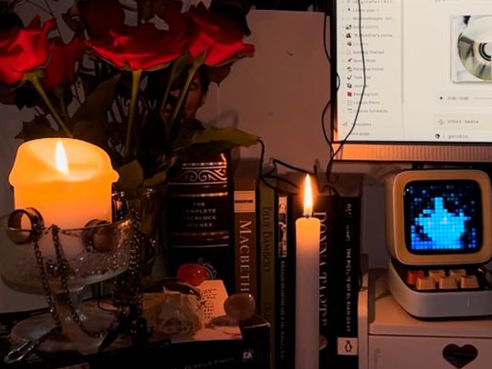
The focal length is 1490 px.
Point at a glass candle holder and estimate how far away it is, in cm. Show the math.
Pixel: (62, 280)
Edge pixels: (42, 350), (77, 229)
Apparent size = sqrt((77 - 42)^2 + (350 - 229)^2) = 126 px
Real size ≈ 8.9 cm
Depth = focal length * real size / apparent size = 1490 * 8.9 / 126 = 105.2 cm
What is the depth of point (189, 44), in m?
1.174
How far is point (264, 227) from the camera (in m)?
1.260
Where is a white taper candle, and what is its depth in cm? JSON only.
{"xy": [307, 302], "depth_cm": 114.0}
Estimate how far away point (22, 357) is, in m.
1.014
